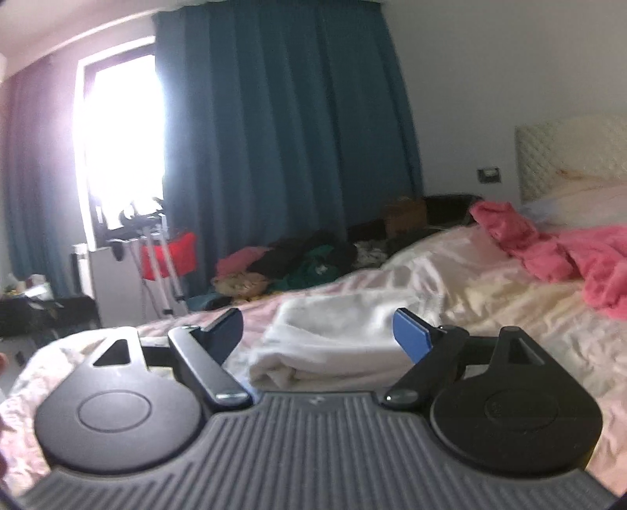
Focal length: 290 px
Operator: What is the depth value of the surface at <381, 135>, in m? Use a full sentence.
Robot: Measured from the camera, the surface at <381, 135> is 1.840 metres away.
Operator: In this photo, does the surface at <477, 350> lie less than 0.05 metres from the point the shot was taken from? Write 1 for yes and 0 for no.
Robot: 0
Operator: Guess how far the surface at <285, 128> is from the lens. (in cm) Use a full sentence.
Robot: The distance from the camera to the surface at <285, 128> is 171.7 centimetres.
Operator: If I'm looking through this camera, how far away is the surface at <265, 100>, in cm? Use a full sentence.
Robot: Along the camera's viewing axis, the surface at <265, 100> is 166.2 centimetres out.
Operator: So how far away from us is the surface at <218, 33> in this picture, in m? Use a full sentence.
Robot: The camera sees the surface at <218, 33> at a depth of 1.533 metres.
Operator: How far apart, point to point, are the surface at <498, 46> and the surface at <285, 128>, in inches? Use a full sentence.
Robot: Measured point to point, the surface at <498, 46> and the surface at <285, 128> are 53.0 inches apart.
